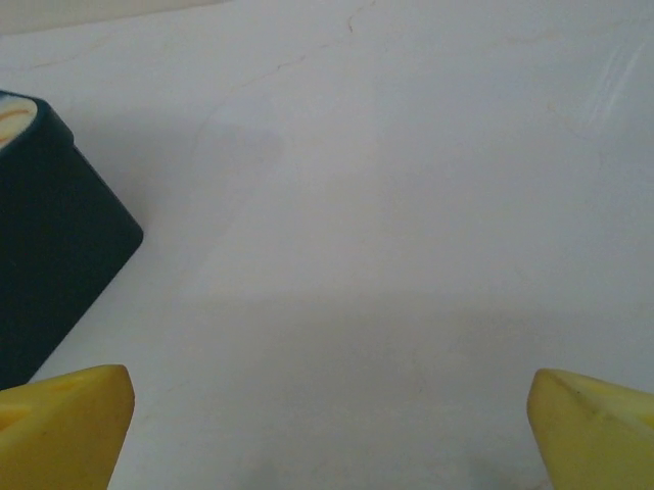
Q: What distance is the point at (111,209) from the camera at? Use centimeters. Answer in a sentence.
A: The range from the camera to the point at (111,209) is 17.8 cm.
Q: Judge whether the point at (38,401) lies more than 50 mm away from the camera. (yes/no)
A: Yes
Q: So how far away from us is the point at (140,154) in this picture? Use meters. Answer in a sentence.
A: Seen from the camera, the point at (140,154) lies at a depth of 0.246 m.
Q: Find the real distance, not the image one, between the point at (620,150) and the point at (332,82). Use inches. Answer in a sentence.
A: The estimated distance from the point at (332,82) to the point at (620,150) is 6.6 in.
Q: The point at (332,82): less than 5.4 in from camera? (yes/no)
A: No
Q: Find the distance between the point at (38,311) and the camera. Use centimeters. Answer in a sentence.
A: The point at (38,311) sits 16.0 cm from the camera.
